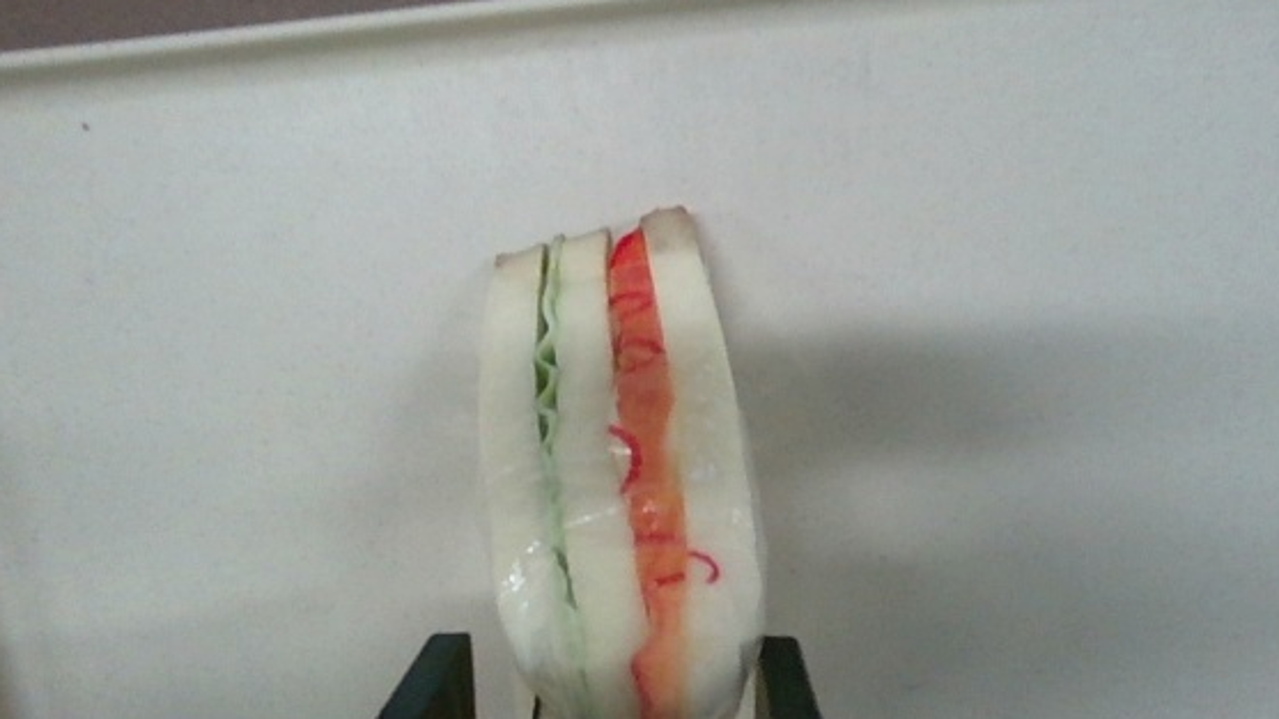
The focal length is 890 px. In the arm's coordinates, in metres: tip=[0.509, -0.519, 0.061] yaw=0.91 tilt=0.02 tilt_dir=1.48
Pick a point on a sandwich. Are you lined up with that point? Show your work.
Sandwich: at (621, 520)
Going straight down, the gripper lands at: (617, 676)
Gap right in the picture ≈ 0.001 m
Gap up in the picture ≈ 0.031 m
Picture right, in the arm's axes = (cos(yaw), sin(yaw)) = (cos(0.91), sin(0.91)) = (0.614, 0.790)
Picture up, in the arm's axes = (-sin(yaw), cos(yaw)) = (-0.790, 0.614)
Move = gap right · picture right + gap up · picture up = 0.001 · (0.614, 0.790) + 0.031 · (-0.790, 0.614) = (-0.024, 0.020) m
New position = tip + move = (0.509, -0.519) + (-0.024, 0.020) = (0.485, -0.499) m
Distance to move = √((-0.024)² + 0.020²) = 0.031 m
Lined up (within 0.02 m)? 0.031 ≥ 0.02, so no
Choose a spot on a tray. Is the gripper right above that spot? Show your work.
Tray: at (1091, 288)
Going straight down, the gripper lands at: (617, 676)
Gap right in the picture ≈ 0.112 m
Gap up in the picture ≈ 0.067 m
Picture right, in the arm's axes = (cos(yaw), sin(yaw)) = (cos(0.91), sin(0.91)) = (0.614, 0.790)
Picture up, in the arm's axes = (-sin(yaw), cos(yaw)) = (-0.790, 0.614)
Move = gap right · picture right + gap up · picture up = 0.112 · (0.614, 0.790) + 0.067 · (-0.790, 0.614) = (0.016, 0.130) m
New position = tip + move = (0.509, -0.519) + (0.016, 0.130) = (0.525, -0.389) m
Distance to move = √(0.016² + 0.130²) = 0.131 m
Lined up (within 0.02 m)? 0.131 ≥ 0.02, so no
